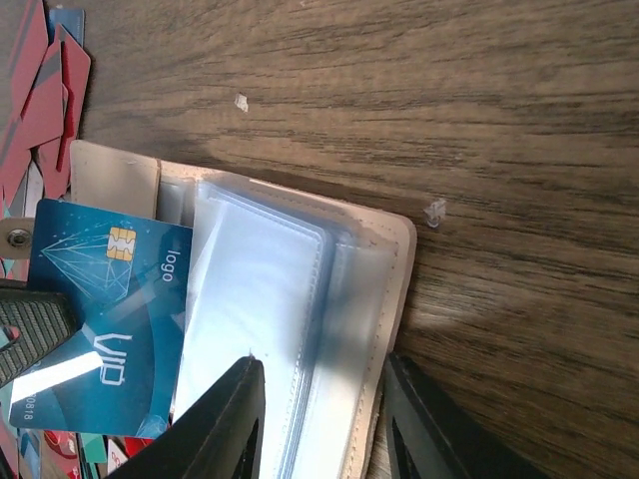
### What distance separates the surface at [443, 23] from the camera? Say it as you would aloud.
eight centimetres

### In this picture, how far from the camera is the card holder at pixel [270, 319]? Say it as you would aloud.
eleven centimetres

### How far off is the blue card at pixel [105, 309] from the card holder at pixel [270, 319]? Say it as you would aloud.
seven centimetres

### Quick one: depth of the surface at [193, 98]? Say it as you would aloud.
fifteen centimetres

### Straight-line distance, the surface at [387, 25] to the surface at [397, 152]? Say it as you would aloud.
three centimetres

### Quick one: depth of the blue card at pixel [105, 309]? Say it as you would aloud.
thirteen centimetres

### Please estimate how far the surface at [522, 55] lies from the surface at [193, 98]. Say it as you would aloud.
eleven centimetres

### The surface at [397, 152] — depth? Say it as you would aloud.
nine centimetres

